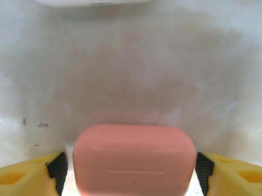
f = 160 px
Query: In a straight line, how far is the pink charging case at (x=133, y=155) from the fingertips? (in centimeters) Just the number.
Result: 2.4
